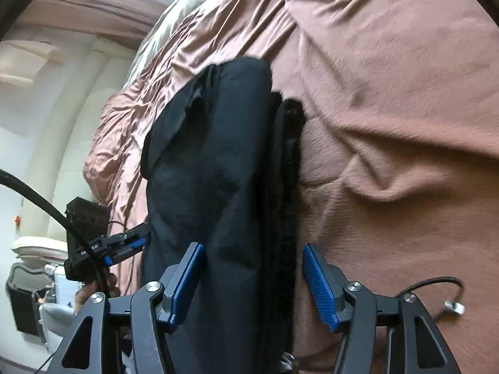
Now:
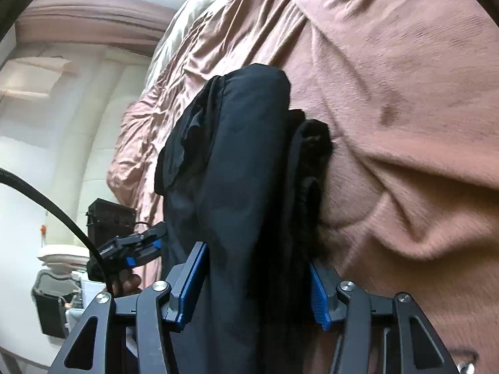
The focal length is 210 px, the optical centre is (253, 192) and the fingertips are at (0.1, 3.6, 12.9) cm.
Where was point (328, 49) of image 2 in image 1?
[313, 50]
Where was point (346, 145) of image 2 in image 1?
[323, 123]
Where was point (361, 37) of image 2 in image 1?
[342, 41]
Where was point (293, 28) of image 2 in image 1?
[283, 31]
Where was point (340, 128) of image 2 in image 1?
[318, 110]
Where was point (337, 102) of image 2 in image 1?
[317, 91]
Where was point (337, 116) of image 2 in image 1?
[316, 101]
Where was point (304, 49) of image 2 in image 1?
[292, 50]
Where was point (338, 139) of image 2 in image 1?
[315, 118]
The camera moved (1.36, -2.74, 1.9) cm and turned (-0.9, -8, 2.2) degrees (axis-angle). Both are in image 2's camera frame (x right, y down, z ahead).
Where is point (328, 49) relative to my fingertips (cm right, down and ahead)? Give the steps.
Same point in image 1: (313, 50)
Lens distortion: too large to triangulate
Depth by eye: about 13.6 cm
Right of the camera: about 6.3 cm
Down from the camera: about -11.9 cm
Offset = (right, down, depth) - fingertips = (6.3, -11.9, 13.6) - (0.1, 3.6, 12.9) = (6.2, -15.5, 0.7) cm
Between the fingers? no
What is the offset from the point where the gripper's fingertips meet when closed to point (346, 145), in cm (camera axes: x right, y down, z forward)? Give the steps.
Same point in image 1: (323, 123)
Lens distortion: too large to triangulate
Depth by eye: about 11.5 cm
Right of the camera: about 5.6 cm
Down from the camera: about -2.8 cm
Offset = (right, down, depth) - fingertips = (5.6, -2.8, 11.5) - (0.1, 3.6, 12.9) = (5.5, -6.4, -1.4) cm
Between the fingers? no
